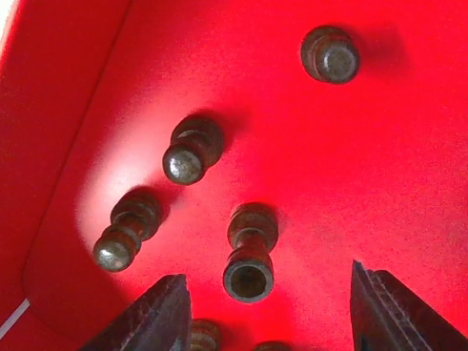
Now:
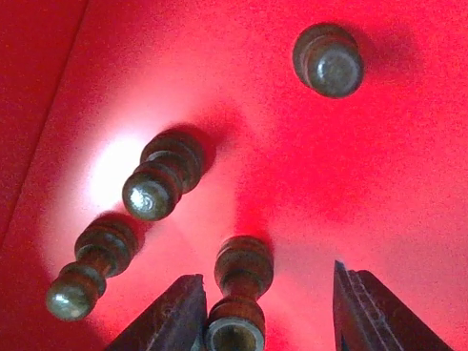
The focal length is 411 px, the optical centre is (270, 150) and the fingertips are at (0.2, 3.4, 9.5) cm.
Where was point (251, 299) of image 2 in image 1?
[261, 250]
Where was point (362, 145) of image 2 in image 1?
[358, 126]
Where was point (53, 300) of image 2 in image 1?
[100, 254]
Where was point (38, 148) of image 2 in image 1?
[81, 129]
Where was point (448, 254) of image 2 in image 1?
[429, 222]
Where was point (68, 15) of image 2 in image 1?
[116, 15]
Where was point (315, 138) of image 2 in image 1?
[318, 120]
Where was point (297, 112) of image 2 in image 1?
[303, 98]
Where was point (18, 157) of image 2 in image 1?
[67, 136]
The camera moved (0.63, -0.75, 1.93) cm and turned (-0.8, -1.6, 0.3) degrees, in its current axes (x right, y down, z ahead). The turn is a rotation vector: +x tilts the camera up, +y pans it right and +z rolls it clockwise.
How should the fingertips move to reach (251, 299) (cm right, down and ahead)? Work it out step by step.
Same point in image 1: (261, 250)
Lens distortion: small
Without the rotation = (261, 250) rotated by (0.8, 1.6, -0.3) degrees = (273, 244)
Parallax in y = 244 - 299 = -55 px
Pixels from centre = 244 - 150 = 94 px
Depth = (focal length * move down - pixels from centre * move ahead) / parallax = (411 * (-0.75) - 94 * 1.93) / (-55) = (-308.25 - 181.42) / (-55) = -489.67 / (-55) = 8.9 cm
Right of the camera = (x - centre x) * depth / focal length = (251 - 270) * 8.9 / 411 = -0.4 cm
Down from the camera = (y - centre y) * depth / focal length = (299 - 150) * 8.9 / 411 = 3.2 cm
Offset = (right, down, depth) - fingertips = (-0.4, 3.2, 8.9) - (0.2, 3.4, 9.5) = (-0.6, -0.2, -0.6) cm
Is that point where the fingertips would close? yes
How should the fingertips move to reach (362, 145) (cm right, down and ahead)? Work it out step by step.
Same point in image 1: (358, 126)
Lens distortion: small
Without the rotation = (358, 126) rotated by (0.8, 1.6, -0.3) degrees = (370, 120)
Parallax in y = 120 - 145 = -25 px
Pixels from centre = 120 - 150 = -30 px
Depth = (focal length * move down - pixels from centre * move ahead) / parallax = (411 * (-0.75) - (-30) * 1.93) / (-25) = (-308.25 - (-57.9)) / (-25) = -250.35 / (-25) = 10.0 cm
Right of the camera = (x - centre x) * depth / focal length = (362 - 270) * 10.0 / 411 = 2.2 cm
Down from the camera = (y - centre y) * depth / focal length = (145 - 150) * 10.0 / 411 = -0.1 cm
Offset = (right, down, depth) - fingertips = (2.2, -0.1, 10.0) - (0.2, 3.4, 9.5) = (2.0, -3.5, 0.5) cm
Is that point where the fingertips would close? no
